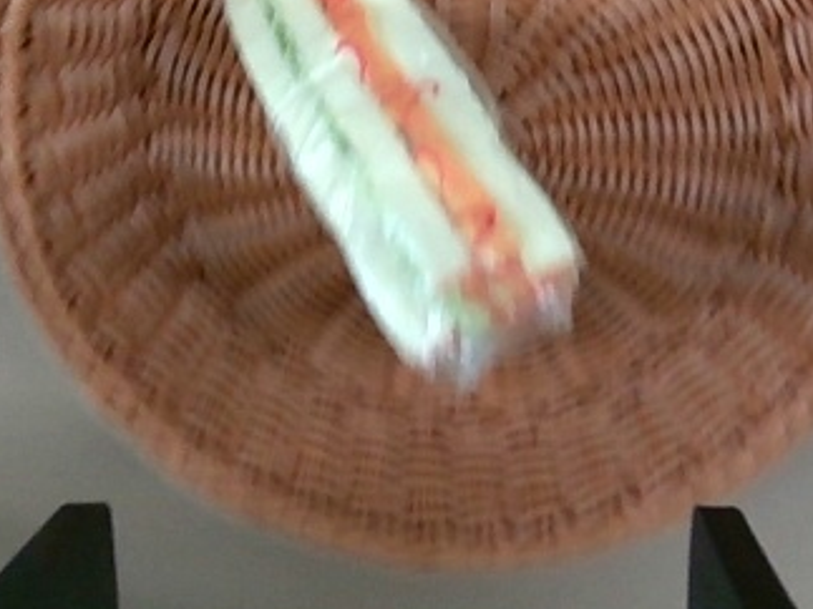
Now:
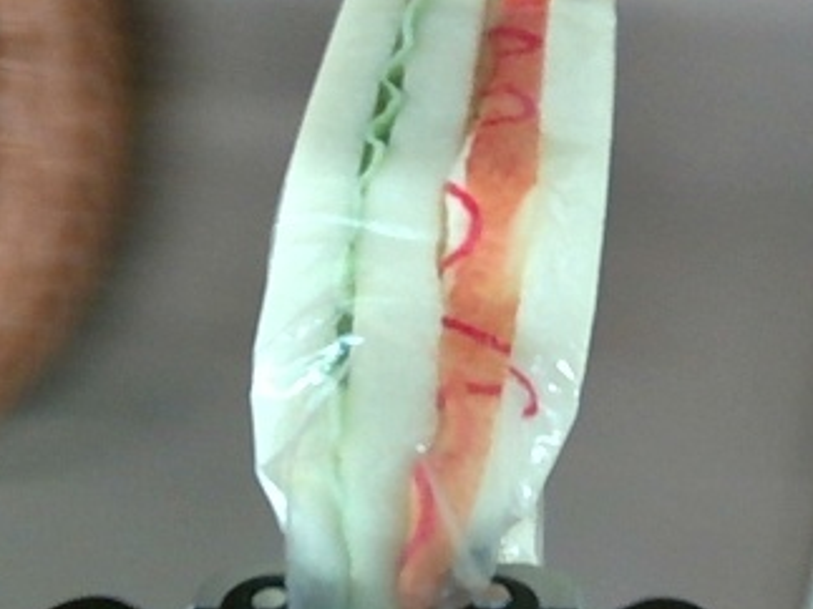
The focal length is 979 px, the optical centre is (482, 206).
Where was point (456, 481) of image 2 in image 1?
moved
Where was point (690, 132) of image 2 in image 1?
out of view
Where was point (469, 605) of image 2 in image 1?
on the gripper
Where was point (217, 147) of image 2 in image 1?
out of view
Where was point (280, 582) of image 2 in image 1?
on the gripper
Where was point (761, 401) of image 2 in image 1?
out of view
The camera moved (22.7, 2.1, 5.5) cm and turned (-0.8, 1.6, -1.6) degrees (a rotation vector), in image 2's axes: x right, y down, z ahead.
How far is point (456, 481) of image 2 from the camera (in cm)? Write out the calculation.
Match in image 1: it moved, so can't triangulate
Depth by eye ≈ 11.7 cm
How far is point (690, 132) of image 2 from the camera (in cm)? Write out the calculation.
Match in image 1: out of view, so can't triangulate
Depth by eye ≈ 30.2 cm
